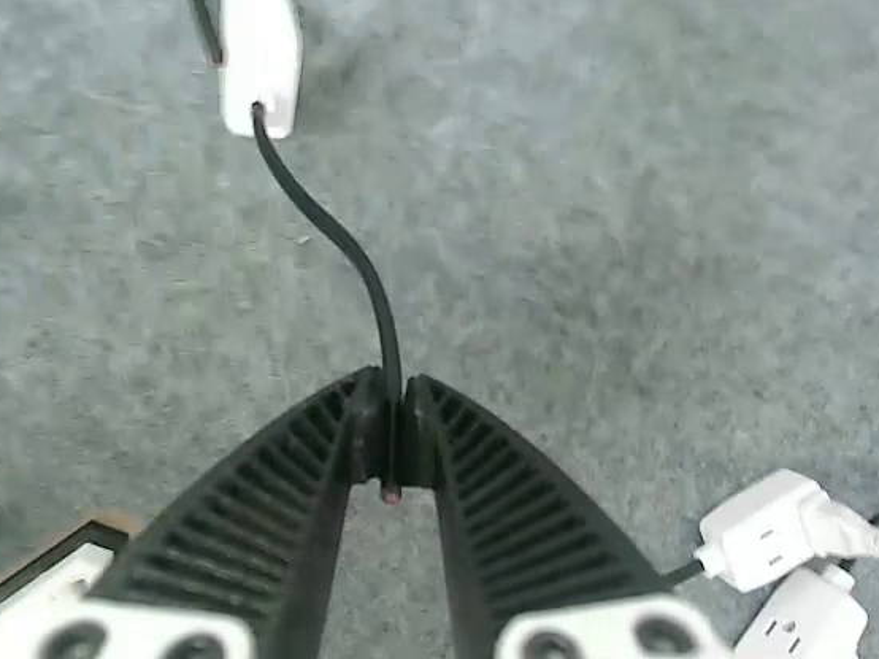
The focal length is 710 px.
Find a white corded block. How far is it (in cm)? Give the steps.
Position in the image: (262, 38)
Edge pixels: (224, 62), (300, 64)
Size in the image = sqrt((300 - 224)**2 + (64 - 62)**2) = 76 px
Actual size ~ 2.4 cm
Distance from the camera = focal length * actual size / size in the image = 710 * 2.4 / 76 = 22.4 cm
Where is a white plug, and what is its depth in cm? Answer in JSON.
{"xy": [811, 620], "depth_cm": 29.5}
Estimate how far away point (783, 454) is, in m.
0.309
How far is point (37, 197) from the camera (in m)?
0.231
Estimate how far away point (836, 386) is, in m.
0.315
